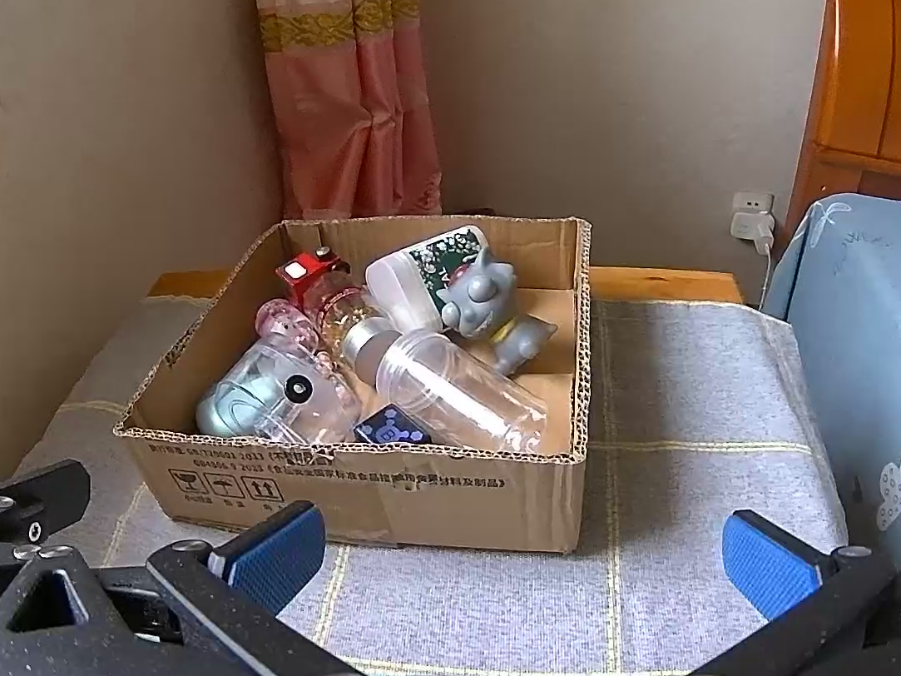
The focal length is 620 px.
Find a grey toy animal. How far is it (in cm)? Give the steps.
Location: (479, 297)
Edges: (457, 276), (538, 353)
Apparent size = sqrt((538 - 457)^2 + (353 - 276)^2) = 112 px
Physical size: about 7.0 cm
Depth = focal length * physical size / apparent size = 620 * 7.0 / 112 = 38.8 cm
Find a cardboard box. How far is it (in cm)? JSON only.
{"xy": [447, 496], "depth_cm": 28.8}
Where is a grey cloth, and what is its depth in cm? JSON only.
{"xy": [701, 421], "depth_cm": 40.1}
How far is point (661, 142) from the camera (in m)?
1.132
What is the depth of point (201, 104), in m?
0.672
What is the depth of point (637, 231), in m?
1.263
